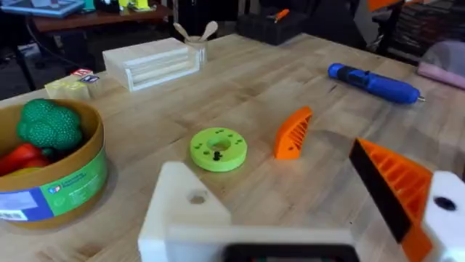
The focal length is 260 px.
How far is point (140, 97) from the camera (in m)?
0.546
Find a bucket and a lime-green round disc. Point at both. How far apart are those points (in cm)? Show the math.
Bucket: pixel (49, 195), depth ≈ 26.3 cm
Lime-green round disc: pixel (219, 145), depth ≈ 43.0 cm
Difference across the image ≈ 16.8 cm
Depth difference = 43.0 - 26.3 = 16.7 cm
Distance = √(difference across the image² + depth difference²) = √(16.8² + 16.7²) = 23.7 cm
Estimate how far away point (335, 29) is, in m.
1.720
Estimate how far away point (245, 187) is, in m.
0.373
